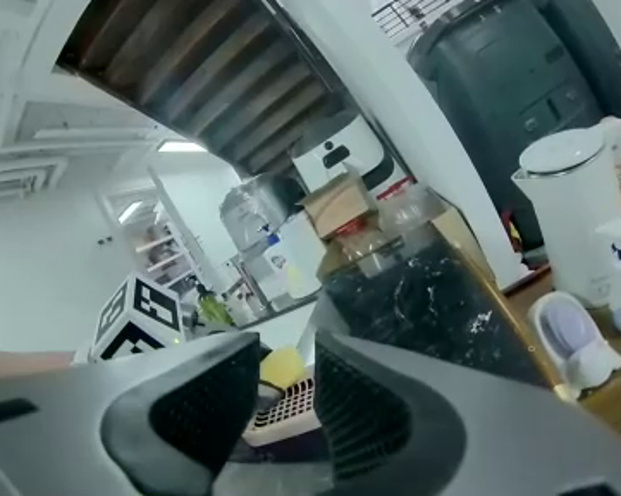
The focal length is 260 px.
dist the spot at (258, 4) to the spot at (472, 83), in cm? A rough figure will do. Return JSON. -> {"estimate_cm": 151}
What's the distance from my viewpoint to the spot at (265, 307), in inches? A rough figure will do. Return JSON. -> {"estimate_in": 29}
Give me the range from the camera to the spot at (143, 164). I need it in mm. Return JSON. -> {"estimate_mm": 2974}
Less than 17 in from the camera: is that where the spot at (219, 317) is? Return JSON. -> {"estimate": false}
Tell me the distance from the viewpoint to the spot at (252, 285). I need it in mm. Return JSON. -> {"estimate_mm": 730}
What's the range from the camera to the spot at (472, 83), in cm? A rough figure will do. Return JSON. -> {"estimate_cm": 73}
